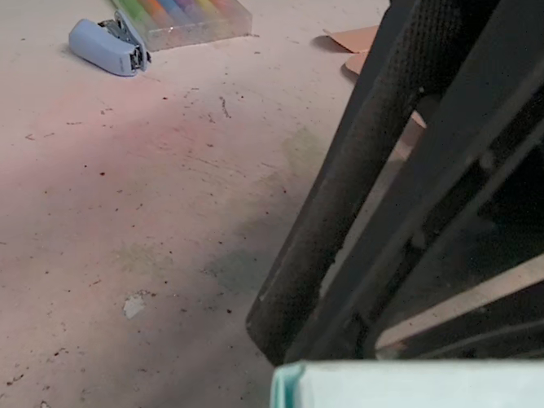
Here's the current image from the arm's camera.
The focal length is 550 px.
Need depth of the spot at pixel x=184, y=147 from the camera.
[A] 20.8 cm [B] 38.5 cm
[B]
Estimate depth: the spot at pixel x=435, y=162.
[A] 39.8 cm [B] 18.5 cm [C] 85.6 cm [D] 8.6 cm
[D]
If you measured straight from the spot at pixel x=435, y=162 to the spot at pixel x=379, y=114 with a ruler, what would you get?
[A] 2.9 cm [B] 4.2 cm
[A]
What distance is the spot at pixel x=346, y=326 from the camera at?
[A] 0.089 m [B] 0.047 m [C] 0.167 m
[A]
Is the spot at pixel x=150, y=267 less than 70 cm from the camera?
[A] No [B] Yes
[B]
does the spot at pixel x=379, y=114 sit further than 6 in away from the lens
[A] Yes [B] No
[B]
